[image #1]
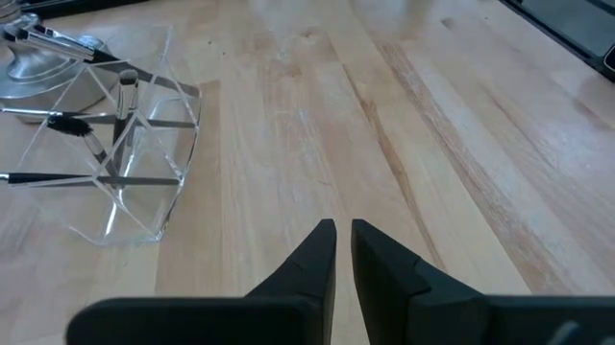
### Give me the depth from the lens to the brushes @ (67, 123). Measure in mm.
137 millimetres.

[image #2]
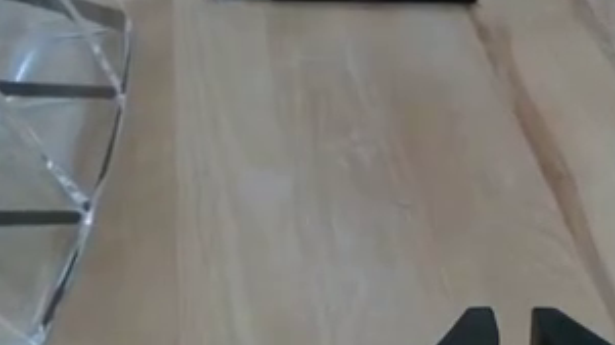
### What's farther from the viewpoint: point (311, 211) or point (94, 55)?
Point (94, 55).

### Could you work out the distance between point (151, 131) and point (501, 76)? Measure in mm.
154 millimetres.

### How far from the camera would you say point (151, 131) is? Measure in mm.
308 millimetres.

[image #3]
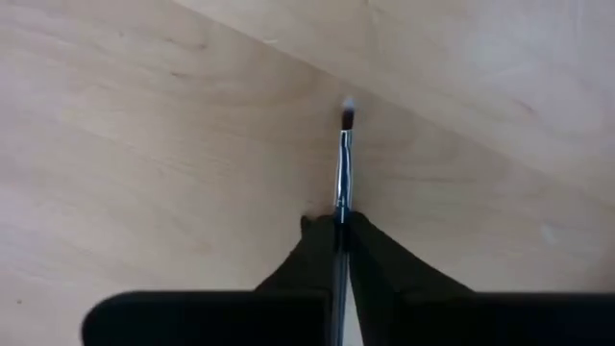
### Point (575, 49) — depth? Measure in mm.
64 millimetres.

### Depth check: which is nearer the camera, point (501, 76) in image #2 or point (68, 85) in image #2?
Point (501, 76) in image #2.

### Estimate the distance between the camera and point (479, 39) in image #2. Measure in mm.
298 millimetres.

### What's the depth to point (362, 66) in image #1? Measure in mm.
350 millimetres.

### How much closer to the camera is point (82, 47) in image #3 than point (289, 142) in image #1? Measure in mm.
224 millimetres.

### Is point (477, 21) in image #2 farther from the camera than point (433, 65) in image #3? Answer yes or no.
Yes.

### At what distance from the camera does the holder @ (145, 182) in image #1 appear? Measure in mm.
249 millimetres.

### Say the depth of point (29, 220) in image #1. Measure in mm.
261 millimetres.

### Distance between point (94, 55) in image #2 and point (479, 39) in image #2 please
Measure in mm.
181 millimetres.

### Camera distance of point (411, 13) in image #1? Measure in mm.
415 millimetres.

